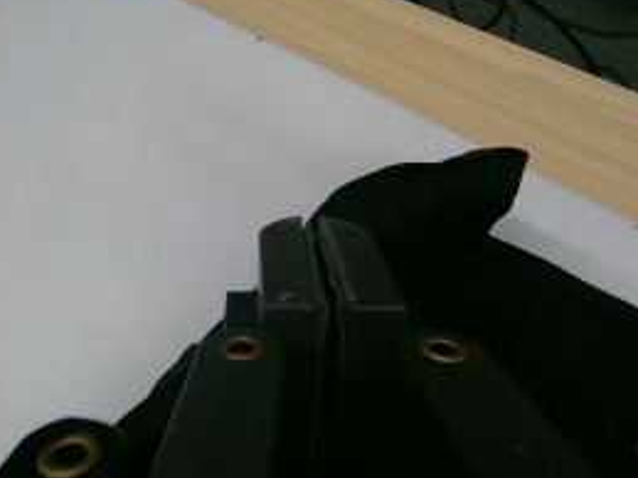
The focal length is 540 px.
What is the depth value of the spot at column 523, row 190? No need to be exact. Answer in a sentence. I'd say 24cm.
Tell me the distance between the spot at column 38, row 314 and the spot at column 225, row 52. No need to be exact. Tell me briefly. 17cm
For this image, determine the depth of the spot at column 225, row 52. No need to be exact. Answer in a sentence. I'd estimate 29cm.
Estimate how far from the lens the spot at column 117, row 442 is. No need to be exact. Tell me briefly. Looks like 6cm.
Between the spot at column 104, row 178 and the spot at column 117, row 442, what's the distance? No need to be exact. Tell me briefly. roughly 21cm
